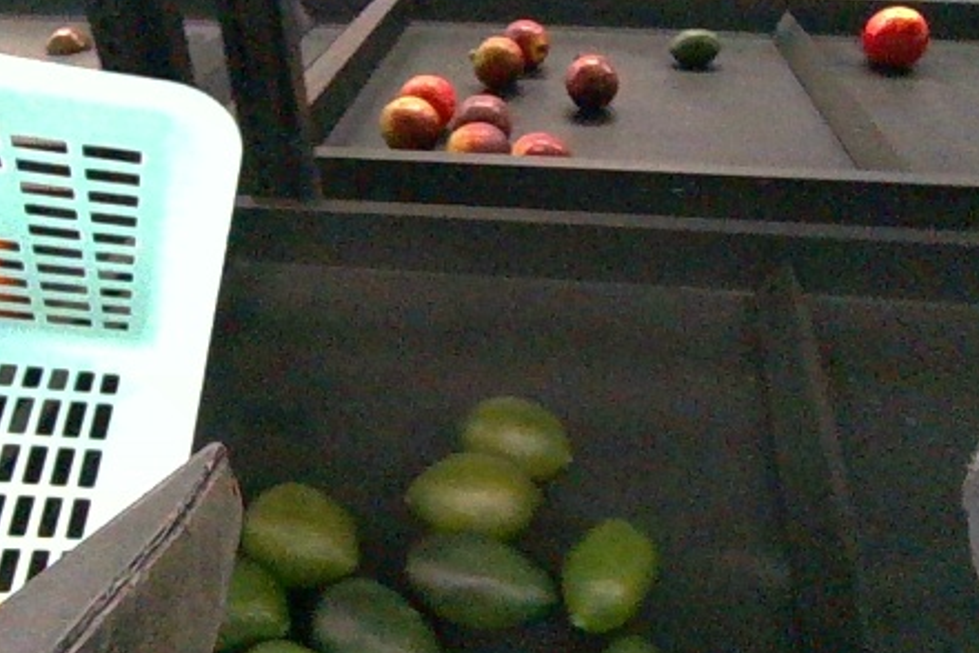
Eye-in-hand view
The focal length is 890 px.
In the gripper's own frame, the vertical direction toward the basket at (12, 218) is down.
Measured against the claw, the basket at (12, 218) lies left.
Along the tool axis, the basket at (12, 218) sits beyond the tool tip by 30.9 cm.
